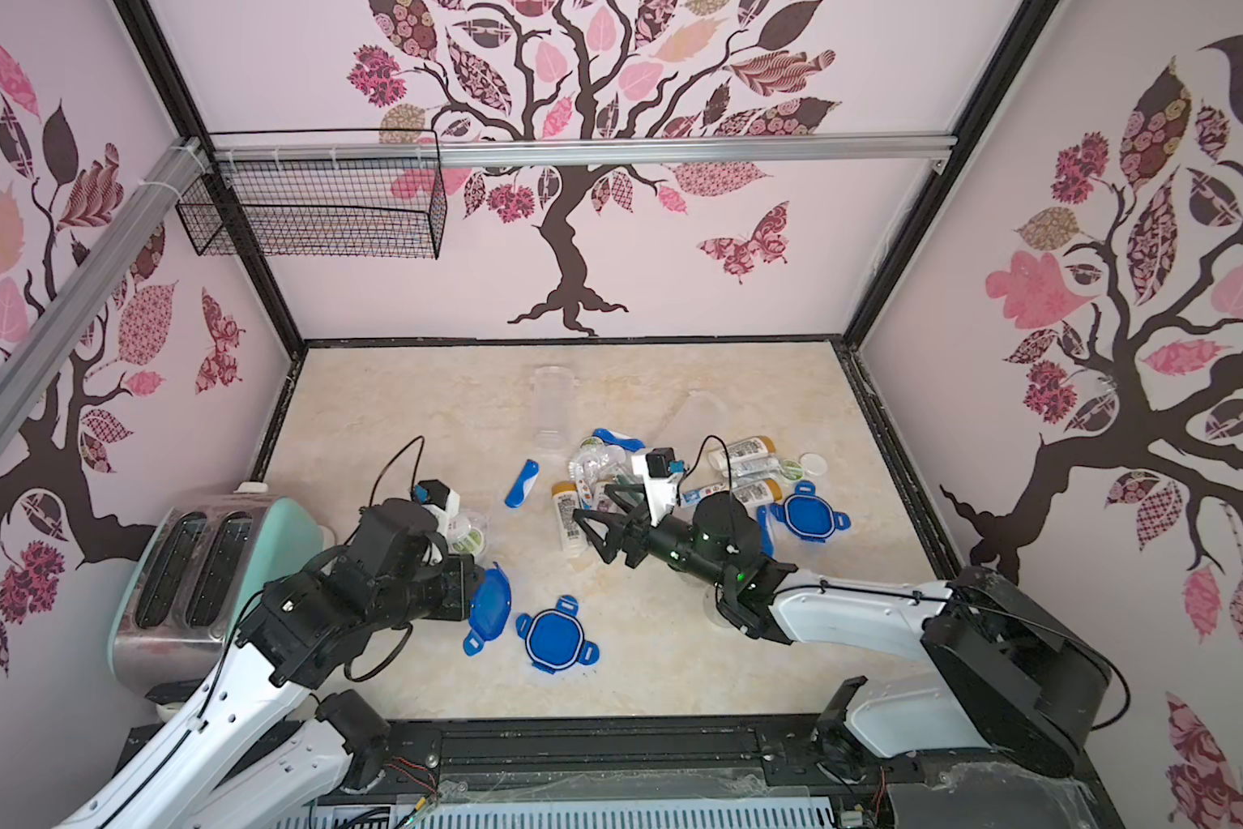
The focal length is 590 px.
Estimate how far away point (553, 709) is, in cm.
79.8
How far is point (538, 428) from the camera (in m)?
1.09
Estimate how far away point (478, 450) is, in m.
1.07
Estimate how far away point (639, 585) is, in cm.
90.8
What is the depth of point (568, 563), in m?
0.93
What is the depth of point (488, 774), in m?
0.75
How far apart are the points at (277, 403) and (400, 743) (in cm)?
71.7
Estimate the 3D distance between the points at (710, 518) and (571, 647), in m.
0.33
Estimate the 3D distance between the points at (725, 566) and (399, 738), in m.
0.48
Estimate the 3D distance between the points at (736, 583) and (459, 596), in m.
0.31
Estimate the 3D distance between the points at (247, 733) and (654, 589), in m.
0.61
